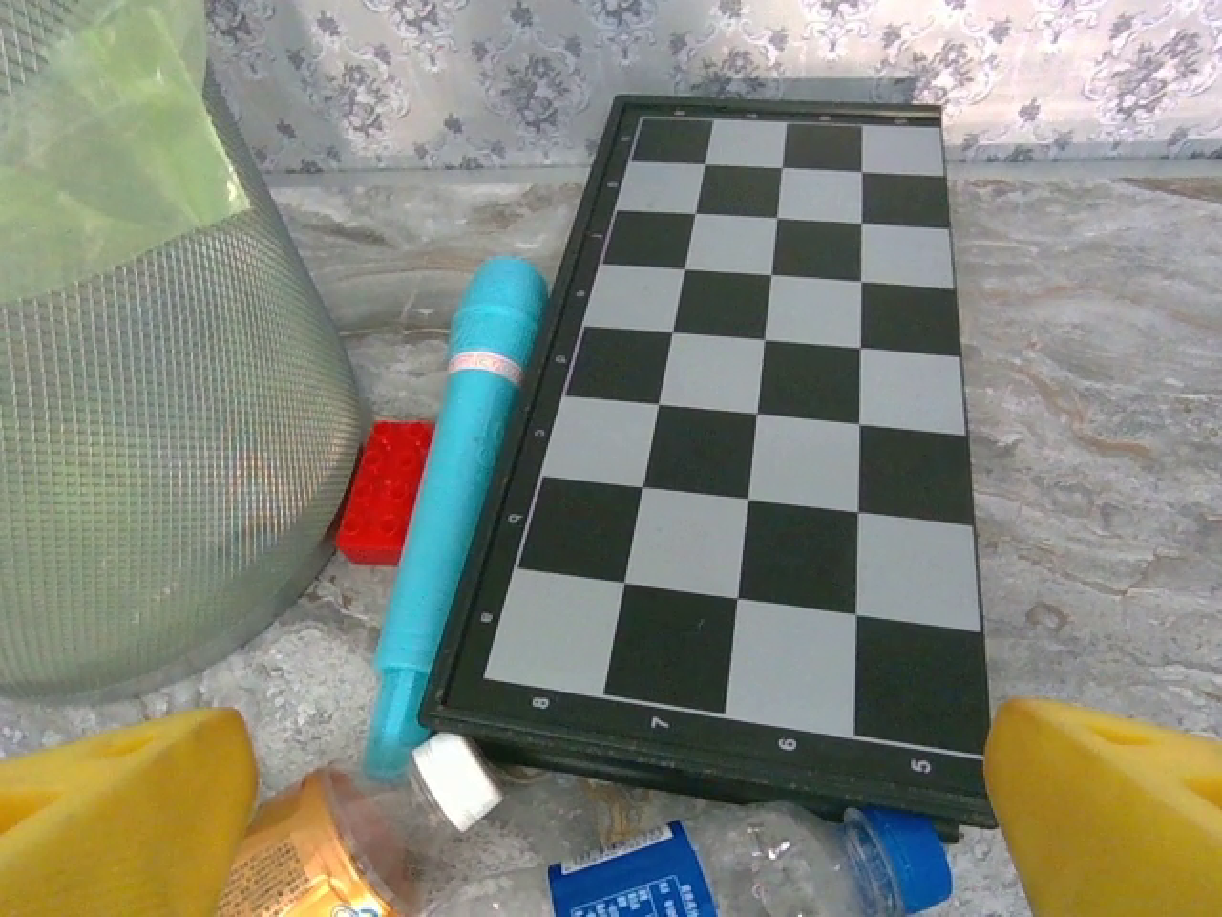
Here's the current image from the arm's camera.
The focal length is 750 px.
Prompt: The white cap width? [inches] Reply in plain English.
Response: The physical width of the white cap comes out to 0.7 inches.

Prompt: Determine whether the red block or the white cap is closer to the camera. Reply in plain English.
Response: Of the red block and the white cap, the shallower in depth is the white cap.

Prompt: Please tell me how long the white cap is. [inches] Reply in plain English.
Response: End to end, the white cap spans about 1.1 inches.

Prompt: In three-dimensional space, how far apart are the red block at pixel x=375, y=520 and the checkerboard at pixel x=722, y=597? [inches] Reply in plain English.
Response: The estimated distance from the checkerboard at pixel x=722, y=597 to the red block at pixel x=375, y=520 is 5.9 inches.

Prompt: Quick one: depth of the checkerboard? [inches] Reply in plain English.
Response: The checkerboard lies at roughly 10.1 inches from the camera.

